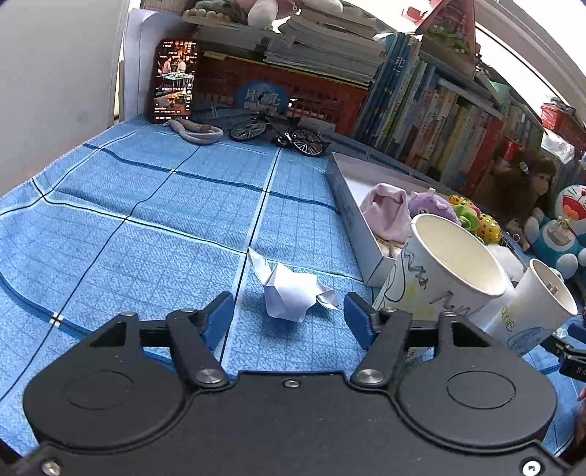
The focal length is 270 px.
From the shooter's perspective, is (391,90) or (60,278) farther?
(391,90)

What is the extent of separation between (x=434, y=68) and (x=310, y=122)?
31.2cm

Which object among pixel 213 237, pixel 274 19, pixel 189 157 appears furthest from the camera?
pixel 274 19

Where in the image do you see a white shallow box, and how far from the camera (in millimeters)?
[351, 219], 277 millimeters

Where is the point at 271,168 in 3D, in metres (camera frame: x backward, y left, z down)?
(-0.350, 0.027, -0.081)

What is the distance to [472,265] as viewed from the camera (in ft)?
0.54

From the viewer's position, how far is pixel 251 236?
239mm

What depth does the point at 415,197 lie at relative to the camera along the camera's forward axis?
0.30m

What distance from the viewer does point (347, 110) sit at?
0.50 meters

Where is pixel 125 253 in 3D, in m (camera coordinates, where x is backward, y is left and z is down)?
(-0.178, 0.125, 0.017)

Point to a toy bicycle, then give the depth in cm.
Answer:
[281,131], 46.7 cm

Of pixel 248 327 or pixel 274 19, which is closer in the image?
pixel 248 327

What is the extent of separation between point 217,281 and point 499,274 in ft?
0.64

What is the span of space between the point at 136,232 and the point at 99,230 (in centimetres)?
3.5

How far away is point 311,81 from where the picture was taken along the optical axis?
465 millimetres

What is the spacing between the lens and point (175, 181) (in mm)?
275

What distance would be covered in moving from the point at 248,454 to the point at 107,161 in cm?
32.9

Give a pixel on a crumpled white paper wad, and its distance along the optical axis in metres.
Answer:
[289,293], 0.165 metres

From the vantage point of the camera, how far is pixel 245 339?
158 millimetres

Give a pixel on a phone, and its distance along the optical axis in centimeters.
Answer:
(174, 80), 40.3 centimeters

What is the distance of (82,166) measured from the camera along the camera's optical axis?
236mm
